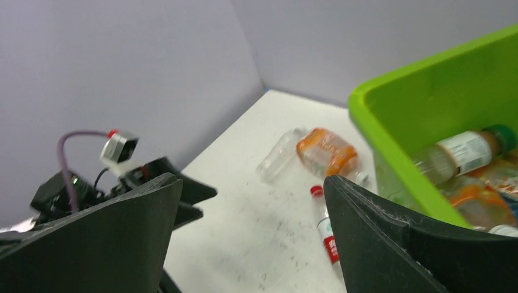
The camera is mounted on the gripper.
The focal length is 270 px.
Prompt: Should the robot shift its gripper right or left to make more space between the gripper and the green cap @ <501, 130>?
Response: left

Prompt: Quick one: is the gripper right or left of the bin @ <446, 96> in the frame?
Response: left

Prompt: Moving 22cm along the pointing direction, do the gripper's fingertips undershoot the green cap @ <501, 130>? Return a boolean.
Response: false

